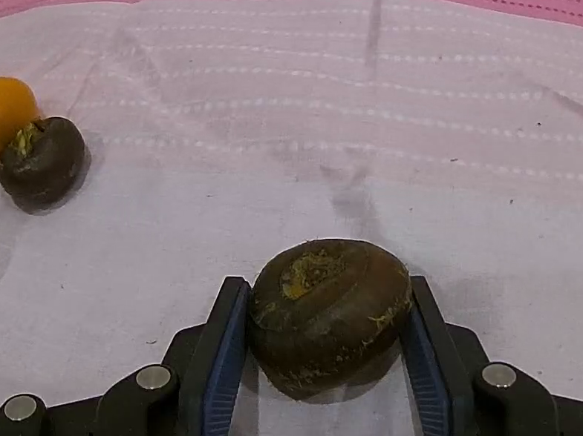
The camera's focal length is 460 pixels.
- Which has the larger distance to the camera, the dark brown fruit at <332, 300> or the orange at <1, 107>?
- the orange
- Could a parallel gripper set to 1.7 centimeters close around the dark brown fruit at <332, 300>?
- nope
